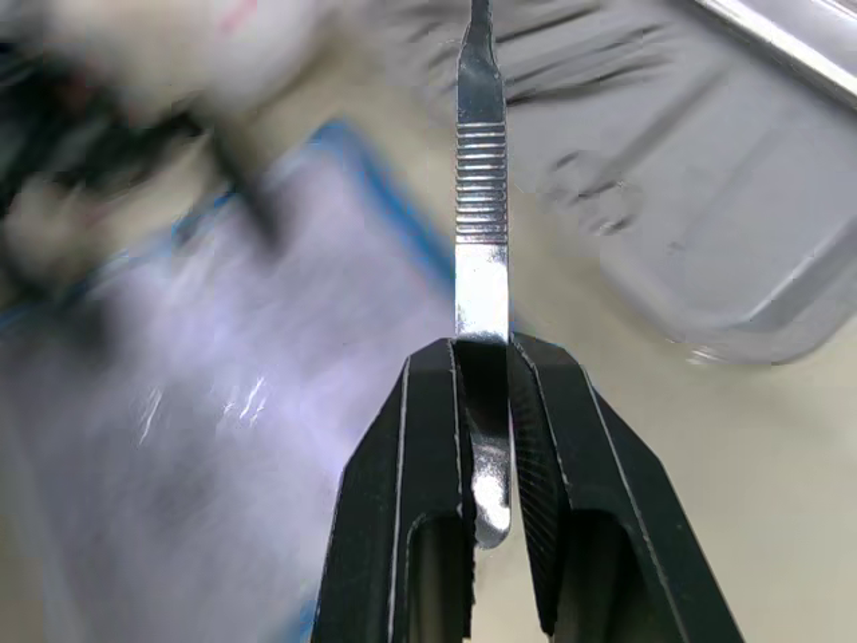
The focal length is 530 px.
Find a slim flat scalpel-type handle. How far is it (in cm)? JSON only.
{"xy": [481, 201], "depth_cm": 10.6}
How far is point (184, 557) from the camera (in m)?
0.178
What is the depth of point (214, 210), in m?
0.235
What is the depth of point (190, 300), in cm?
21.7
